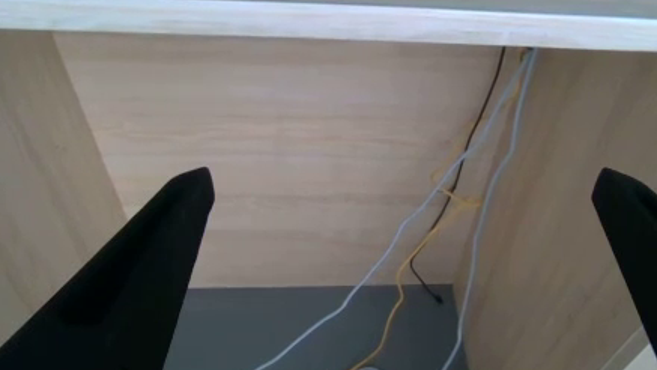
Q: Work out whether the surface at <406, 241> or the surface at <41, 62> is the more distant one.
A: The surface at <406, 241>
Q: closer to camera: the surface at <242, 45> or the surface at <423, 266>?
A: The surface at <242, 45>
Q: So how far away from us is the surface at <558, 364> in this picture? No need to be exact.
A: 69 centimetres
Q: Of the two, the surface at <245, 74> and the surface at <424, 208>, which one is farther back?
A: The surface at <424, 208>
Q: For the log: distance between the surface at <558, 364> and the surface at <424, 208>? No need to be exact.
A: 43 centimetres
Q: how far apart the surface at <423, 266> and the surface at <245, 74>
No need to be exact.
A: 64 centimetres
